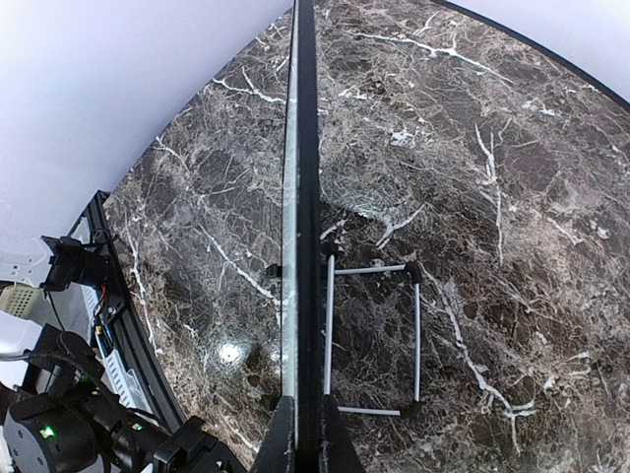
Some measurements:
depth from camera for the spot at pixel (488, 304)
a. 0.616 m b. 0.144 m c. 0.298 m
c. 0.298 m
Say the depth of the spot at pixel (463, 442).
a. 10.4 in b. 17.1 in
a. 10.4 in
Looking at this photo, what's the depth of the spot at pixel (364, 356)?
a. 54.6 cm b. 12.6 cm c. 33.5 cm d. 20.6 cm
c. 33.5 cm
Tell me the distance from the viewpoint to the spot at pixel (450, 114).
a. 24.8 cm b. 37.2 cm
b. 37.2 cm
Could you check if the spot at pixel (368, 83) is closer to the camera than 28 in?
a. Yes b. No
a. Yes
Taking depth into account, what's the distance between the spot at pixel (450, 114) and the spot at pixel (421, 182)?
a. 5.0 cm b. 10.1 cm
b. 10.1 cm
